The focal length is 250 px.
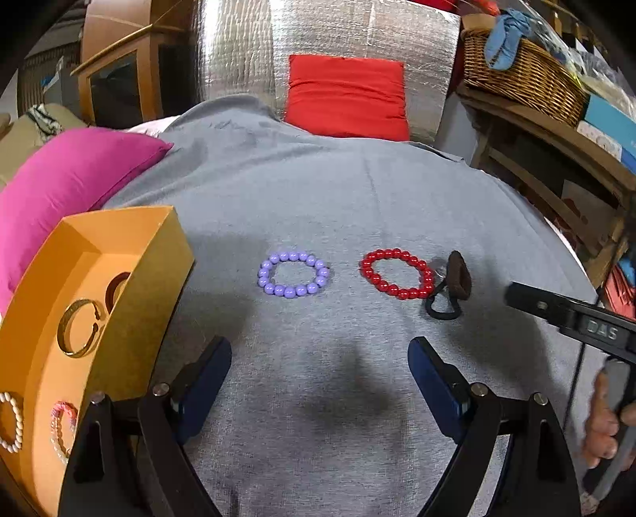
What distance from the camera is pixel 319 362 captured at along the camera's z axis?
159 mm

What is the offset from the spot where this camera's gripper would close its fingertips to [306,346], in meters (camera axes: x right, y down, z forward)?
(-0.008, 0.018, 0.037)

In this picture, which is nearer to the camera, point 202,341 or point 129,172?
point 202,341

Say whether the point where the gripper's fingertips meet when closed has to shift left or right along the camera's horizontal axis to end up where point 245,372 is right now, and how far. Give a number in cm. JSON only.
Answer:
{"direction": "left", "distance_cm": 4.9}

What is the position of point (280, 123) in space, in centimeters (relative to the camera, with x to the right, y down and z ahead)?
(-9.8, -38.9, 54.3)

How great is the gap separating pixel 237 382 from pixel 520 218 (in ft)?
1.676

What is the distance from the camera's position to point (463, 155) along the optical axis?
883 millimetres

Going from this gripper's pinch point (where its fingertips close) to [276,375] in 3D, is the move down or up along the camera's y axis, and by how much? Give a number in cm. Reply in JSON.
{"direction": "down", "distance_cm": 3.4}

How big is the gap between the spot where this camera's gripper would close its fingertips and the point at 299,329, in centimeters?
4.9

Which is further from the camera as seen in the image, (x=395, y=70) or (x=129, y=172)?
(x=395, y=70)

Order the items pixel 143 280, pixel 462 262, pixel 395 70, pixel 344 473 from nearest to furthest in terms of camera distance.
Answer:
pixel 344 473 < pixel 143 280 < pixel 462 262 < pixel 395 70

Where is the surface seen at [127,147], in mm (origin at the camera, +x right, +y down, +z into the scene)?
(-313, -206, 269)

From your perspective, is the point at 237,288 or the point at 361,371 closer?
the point at 361,371

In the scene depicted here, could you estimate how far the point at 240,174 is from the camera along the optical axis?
35.4 cm

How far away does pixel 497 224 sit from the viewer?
30.7 centimetres

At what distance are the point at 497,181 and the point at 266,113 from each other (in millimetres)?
621

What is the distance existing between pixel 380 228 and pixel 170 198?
0.977ft

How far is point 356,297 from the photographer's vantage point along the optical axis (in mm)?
198

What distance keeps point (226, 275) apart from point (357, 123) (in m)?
0.643

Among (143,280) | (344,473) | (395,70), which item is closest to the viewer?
(344,473)

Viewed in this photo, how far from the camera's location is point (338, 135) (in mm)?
630

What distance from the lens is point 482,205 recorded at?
0.347 metres

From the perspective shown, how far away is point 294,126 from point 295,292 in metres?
0.558

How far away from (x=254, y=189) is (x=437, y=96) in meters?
0.873

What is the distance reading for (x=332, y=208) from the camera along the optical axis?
28.7cm

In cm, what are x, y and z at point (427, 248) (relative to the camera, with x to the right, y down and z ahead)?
(11.8, -2.6, 24.3)

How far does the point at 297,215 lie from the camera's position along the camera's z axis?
273mm
